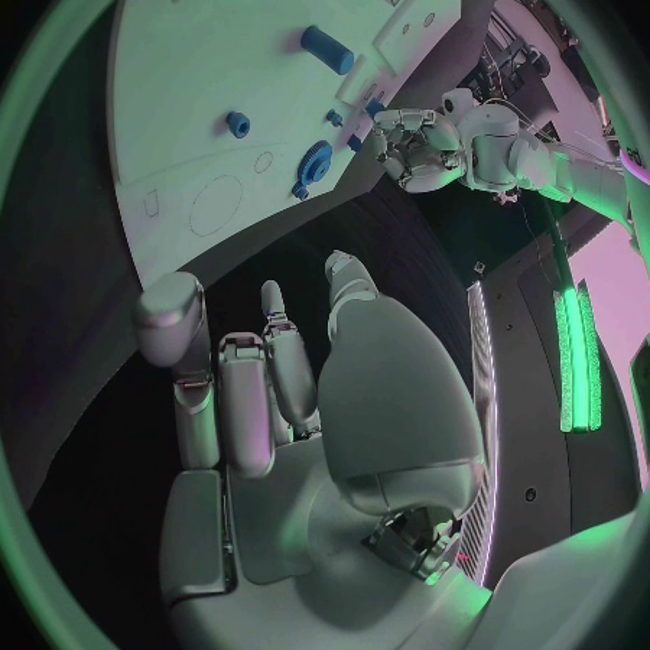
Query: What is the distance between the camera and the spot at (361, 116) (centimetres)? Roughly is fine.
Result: 23cm.
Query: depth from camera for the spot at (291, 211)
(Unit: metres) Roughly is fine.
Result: 0.34m.
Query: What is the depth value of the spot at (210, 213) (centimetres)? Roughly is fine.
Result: 16cm.
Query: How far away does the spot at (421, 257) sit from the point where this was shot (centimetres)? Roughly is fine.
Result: 182cm.
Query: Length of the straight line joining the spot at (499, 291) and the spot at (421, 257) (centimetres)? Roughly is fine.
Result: 122cm.
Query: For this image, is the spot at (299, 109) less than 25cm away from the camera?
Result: Yes.
